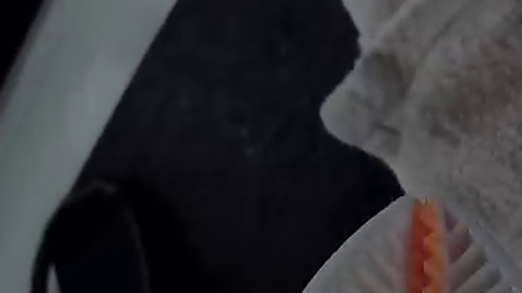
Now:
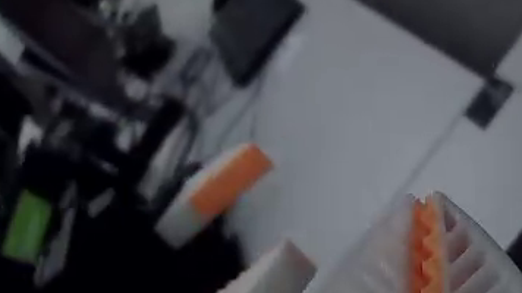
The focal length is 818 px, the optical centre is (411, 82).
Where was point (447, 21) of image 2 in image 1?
out of view
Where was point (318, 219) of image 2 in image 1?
out of view
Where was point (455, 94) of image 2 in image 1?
out of view
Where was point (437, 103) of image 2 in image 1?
out of view
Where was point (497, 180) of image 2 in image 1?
out of view
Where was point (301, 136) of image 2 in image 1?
out of view
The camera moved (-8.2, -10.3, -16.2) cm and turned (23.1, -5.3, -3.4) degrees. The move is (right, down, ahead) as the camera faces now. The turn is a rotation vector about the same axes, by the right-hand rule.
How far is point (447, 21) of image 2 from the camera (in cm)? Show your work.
In image 1: out of view, so can't triangulate
Depth by eye ≈ 238.1 cm
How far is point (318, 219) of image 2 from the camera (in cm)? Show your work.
In image 1: out of view, so can't triangulate
Depth by eye ≈ 88.4 cm
